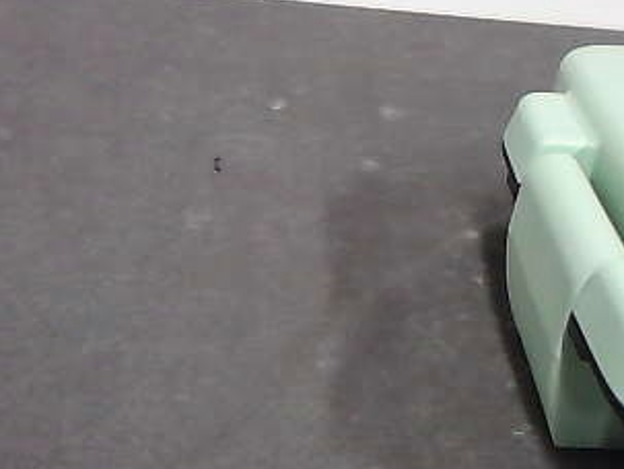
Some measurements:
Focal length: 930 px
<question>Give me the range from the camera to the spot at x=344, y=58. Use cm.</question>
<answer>60.6</answer>
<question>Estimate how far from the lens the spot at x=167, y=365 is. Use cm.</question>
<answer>32.8</answer>
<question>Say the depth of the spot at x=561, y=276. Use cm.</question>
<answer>28.0</answer>
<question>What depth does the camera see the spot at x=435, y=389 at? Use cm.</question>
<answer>32.5</answer>
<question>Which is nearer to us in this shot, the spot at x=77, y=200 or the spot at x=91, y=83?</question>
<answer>spot at x=77, y=200</answer>
